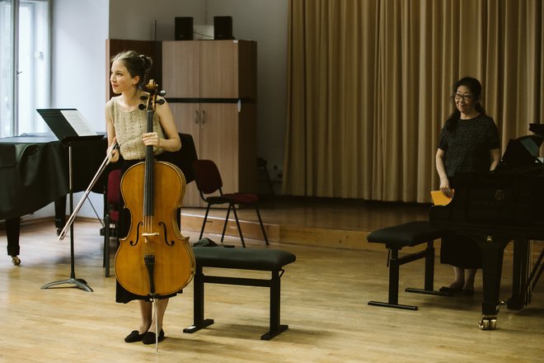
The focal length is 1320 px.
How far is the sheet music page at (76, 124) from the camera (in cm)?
906.7
